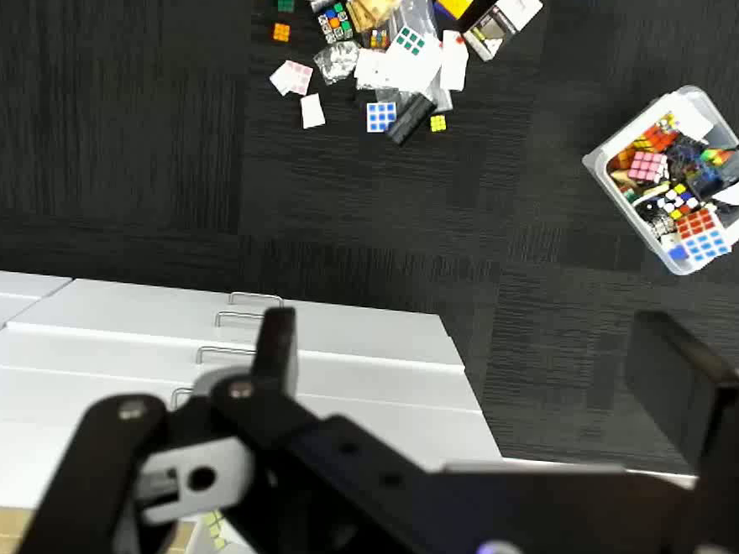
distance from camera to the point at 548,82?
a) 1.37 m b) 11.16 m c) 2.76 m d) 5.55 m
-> a
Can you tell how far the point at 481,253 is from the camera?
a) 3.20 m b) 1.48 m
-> b
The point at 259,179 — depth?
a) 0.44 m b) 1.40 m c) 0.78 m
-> b
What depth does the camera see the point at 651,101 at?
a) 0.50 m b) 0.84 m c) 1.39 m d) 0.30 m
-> c
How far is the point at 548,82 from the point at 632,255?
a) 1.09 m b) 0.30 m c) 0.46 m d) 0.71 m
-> c
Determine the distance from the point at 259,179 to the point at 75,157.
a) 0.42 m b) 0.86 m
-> a
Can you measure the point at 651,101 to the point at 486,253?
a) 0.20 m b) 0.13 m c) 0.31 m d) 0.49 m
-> d
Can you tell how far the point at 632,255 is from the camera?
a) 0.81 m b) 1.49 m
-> b
